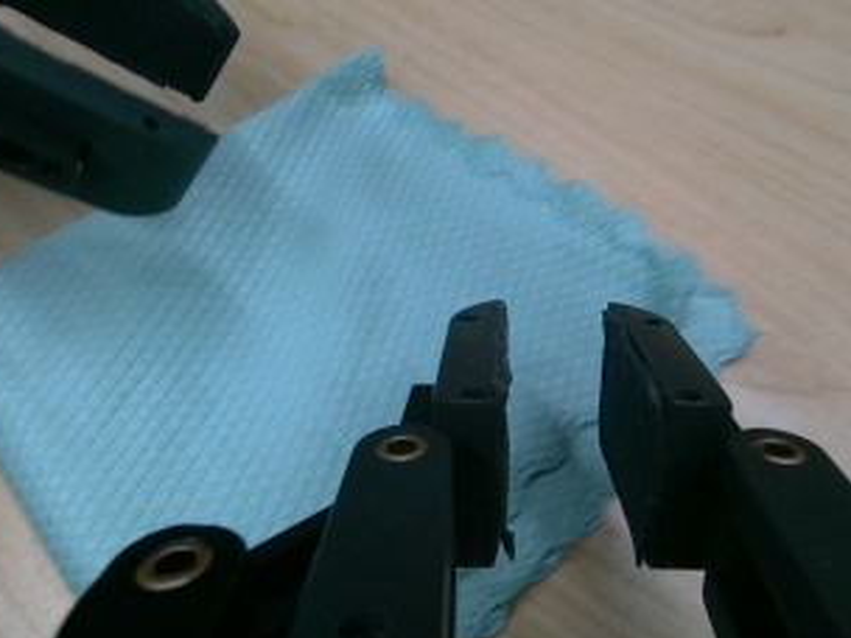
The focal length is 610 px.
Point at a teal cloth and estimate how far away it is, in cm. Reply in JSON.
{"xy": [177, 356], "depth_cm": 13.0}
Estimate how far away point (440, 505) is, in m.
0.06
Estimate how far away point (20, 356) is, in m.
0.13
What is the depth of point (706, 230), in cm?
15.0
